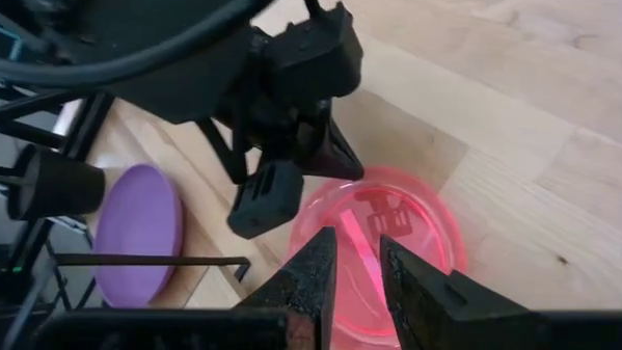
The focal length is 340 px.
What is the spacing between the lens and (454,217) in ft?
0.829

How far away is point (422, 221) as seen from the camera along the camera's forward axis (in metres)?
0.266

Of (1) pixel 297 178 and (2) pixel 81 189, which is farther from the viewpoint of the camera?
(2) pixel 81 189

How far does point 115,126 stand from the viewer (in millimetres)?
587

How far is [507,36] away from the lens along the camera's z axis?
10.08 inches

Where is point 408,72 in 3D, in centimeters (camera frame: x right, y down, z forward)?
(8.7, -9.1, 29.7)

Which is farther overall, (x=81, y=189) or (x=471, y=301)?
(x=81, y=189)

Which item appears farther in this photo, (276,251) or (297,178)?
(276,251)

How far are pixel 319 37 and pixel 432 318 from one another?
170mm

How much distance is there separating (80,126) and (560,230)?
2.387ft

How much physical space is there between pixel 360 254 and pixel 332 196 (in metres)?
0.060

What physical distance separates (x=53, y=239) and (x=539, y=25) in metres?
0.806

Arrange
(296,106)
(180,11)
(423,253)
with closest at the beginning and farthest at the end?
(180,11), (296,106), (423,253)

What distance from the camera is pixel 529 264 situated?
22.0 centimetres

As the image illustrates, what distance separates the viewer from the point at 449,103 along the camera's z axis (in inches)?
10.71

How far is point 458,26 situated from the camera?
0.916 ft

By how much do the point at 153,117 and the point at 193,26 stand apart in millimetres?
445

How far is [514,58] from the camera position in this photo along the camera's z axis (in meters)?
0.250

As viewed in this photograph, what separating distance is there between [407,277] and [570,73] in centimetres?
24.0

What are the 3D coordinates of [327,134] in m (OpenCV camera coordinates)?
(0.013, -0.030, 0.250)

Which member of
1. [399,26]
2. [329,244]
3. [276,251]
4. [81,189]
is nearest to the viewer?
[329,244]

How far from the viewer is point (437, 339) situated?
0.060 m

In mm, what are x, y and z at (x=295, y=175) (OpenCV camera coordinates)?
(-9, 0, 201)
